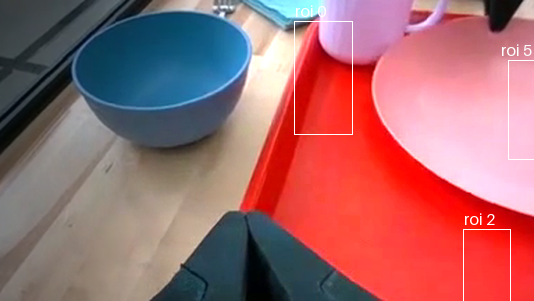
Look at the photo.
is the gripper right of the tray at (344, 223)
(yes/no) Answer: no
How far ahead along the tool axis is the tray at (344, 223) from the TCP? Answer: ~7.8 inches
